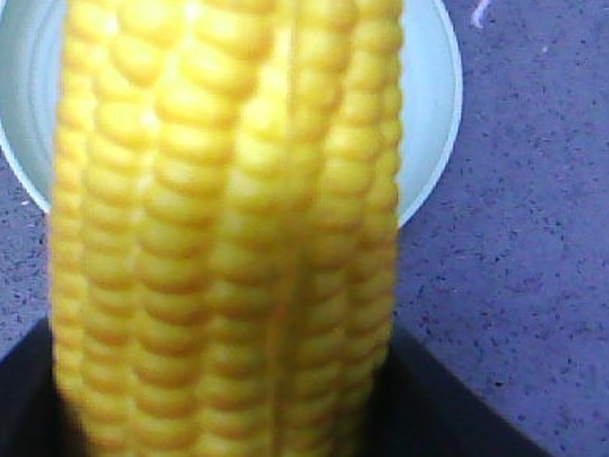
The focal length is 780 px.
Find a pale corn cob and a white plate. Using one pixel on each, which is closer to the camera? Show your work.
Pale corn cob: at (225, 199), depth ≈ 8.3 cm
White plate: at (25, 33), depth ≈ 33.0 cm
Compare the depths: 8.3 < 33.0
Closer to the camera: pale corn cob
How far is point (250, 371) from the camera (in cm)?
8.9
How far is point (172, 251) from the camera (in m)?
0.084
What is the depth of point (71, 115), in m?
0.089
